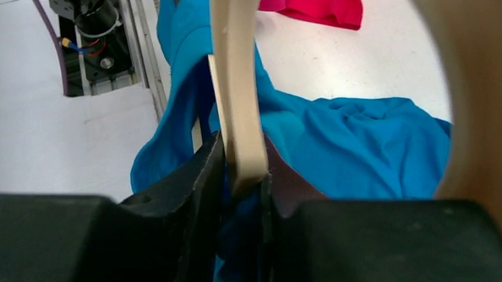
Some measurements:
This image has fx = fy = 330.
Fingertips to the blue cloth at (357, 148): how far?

Roughly 11.5 in.

